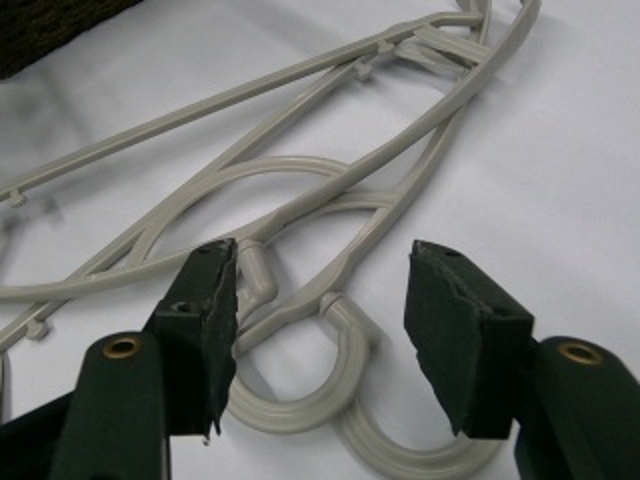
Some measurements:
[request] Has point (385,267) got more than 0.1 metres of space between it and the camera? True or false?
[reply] true
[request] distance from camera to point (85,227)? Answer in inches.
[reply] 9.1 inches, roughly.
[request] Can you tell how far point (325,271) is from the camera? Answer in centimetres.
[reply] About 18.9 centimetres.
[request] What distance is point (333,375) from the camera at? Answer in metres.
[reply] The depth is 0.169 metres.
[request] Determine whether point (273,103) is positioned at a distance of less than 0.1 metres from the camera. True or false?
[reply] false
